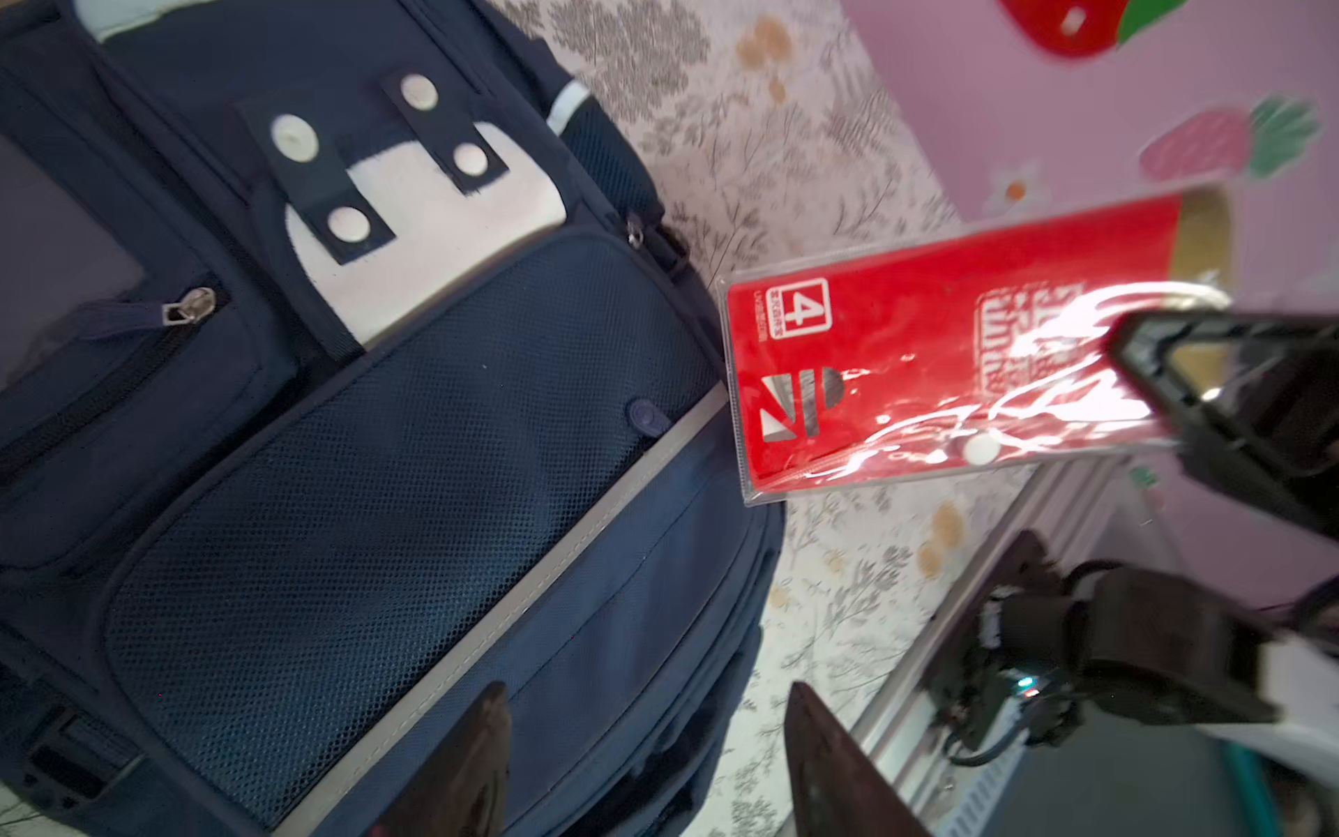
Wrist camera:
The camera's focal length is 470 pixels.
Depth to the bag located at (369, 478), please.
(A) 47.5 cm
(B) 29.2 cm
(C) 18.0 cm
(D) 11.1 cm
(C) 18.0 cm
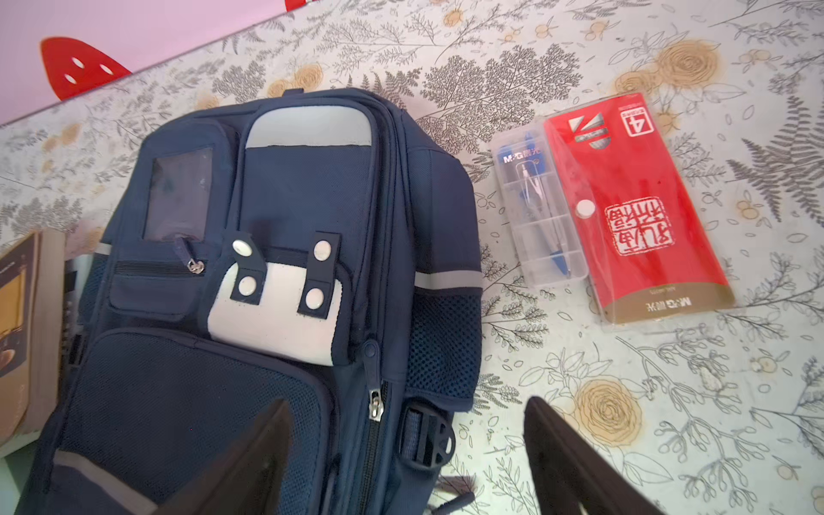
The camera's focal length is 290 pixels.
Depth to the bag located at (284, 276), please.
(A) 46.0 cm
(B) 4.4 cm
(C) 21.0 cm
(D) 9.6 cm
(C) 21.0 cm
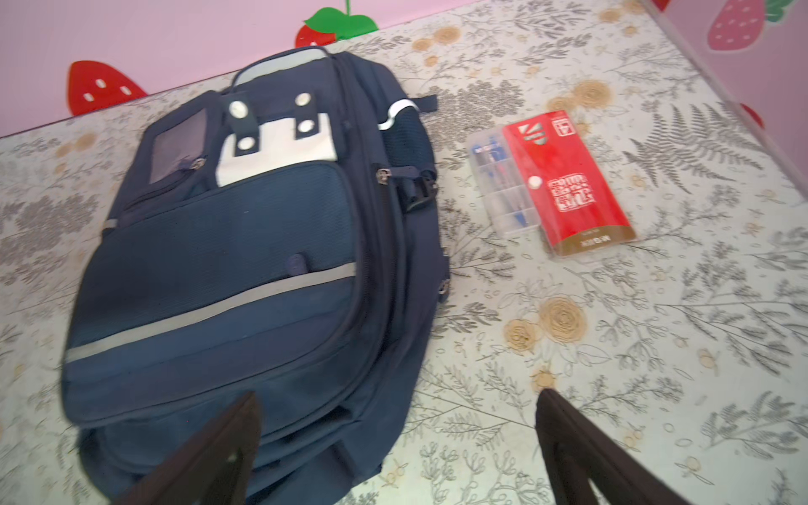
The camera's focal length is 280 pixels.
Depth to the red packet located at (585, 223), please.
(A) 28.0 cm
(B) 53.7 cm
(A) 28.0 cm
